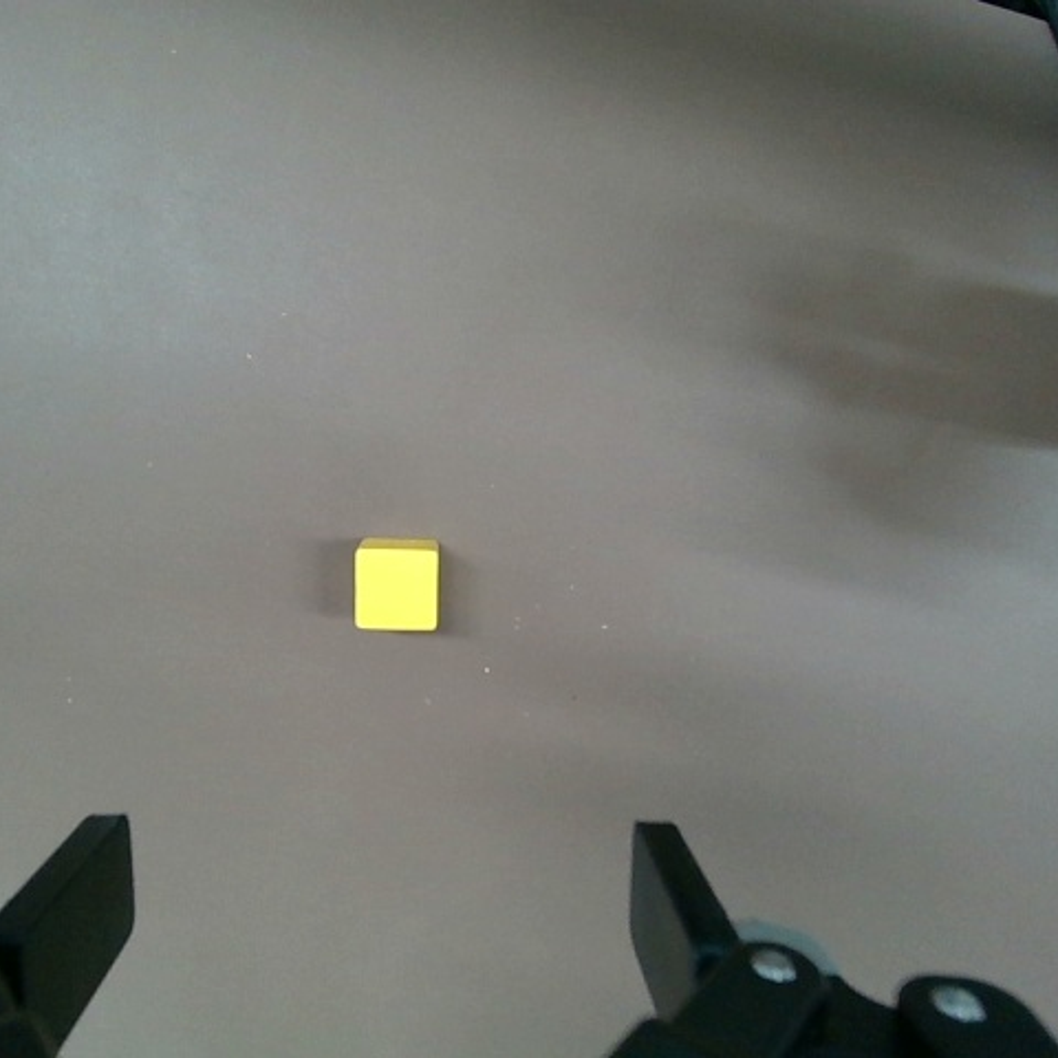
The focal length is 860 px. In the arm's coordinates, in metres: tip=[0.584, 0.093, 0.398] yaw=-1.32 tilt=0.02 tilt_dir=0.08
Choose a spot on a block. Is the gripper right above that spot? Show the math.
Block: pixel (400, 571)
Spot straight below the gripper: (421, 576)
Gap right in the picture ~ -0.013 m
Gap up in the picture ~ 0.002 m
Picture right, in the arm's axes = (cos(yaw), sin(yaw)) = (cos(-1.32), sin(-1.32)) = (0.248, -0.969)
Picture up, in the arm's axes = (-sin(yaw), cos(yaw)) = (0.969, 0.248)
Move = gap right * picture right + gap up * picture up = -0.013 * (0.248, -0.969) + 0.002 * (0.969, 0.248) = (-0.001, 0.013) m
New position = tip + move = (0.584, 0.093) + (-0.001, 0.013) = (0.583, 0.106) m
Length of the move = sqrt((-0.001)**2 + 0.013**2) = 0.013 m
Lined up (within 0.02 m)? 0.013 < 0.02, so yes
